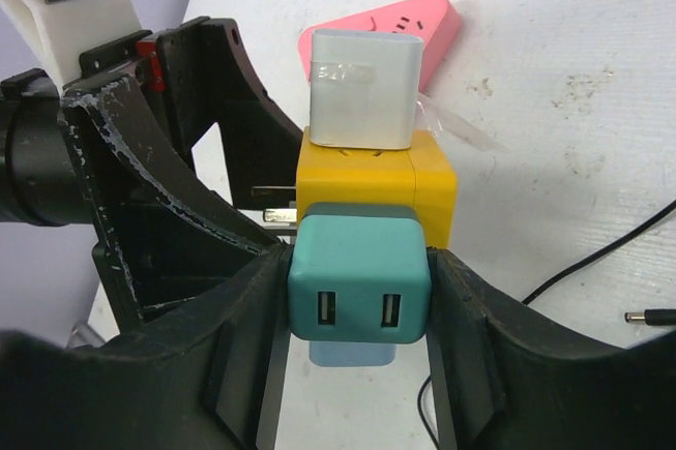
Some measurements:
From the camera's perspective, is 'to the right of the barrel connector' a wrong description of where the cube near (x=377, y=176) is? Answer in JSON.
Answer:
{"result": "yes"}
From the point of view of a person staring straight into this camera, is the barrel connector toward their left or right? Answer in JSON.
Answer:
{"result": "left"}
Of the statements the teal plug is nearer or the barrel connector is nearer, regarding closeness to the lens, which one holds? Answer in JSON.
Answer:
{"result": "the teal plug is nearer"}
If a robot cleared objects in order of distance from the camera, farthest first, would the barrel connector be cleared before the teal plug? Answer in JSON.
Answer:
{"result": "yes"}
